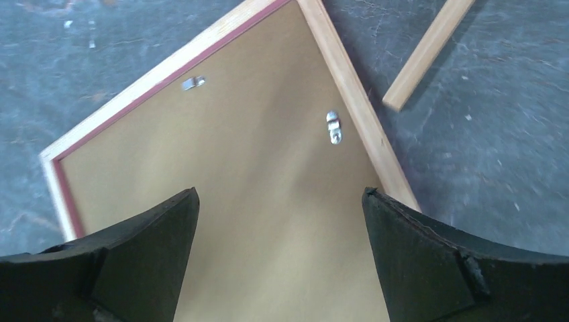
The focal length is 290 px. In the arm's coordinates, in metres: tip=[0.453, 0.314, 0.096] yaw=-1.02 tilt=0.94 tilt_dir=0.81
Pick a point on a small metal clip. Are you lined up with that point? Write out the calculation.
Small metal clip: at (335, 130)
Spot straight below the gripper: (316, 184)
Gap right in the image ~ 0.015 m
Gap up in the image ~ 0.041 m
Image right, in the arm's axes = (cos(yaw), sin(yaw)) = (cos(-1.02), sin(-1.02)) = (0.523, -0.852)
Image up, in the arm's axes = (-sin(yaw), cos(yaw)) = (0.852, 0.523)
Move = gap right * image right + gap up * image up = 0.015 * (0.523, -0.852) + 0.041 * (0.852, 0.523) = (0.043, 0.009) m
Target = tip + move = (0.453, 0.314) + (0.043, 0.009) = (0.496, 0.323) m
Distance to move = sqrt(0.043**2 + 0.009**2) = 0.044 m
Lined up (within 0.02 m)? 0.044 >= 0.02, so no
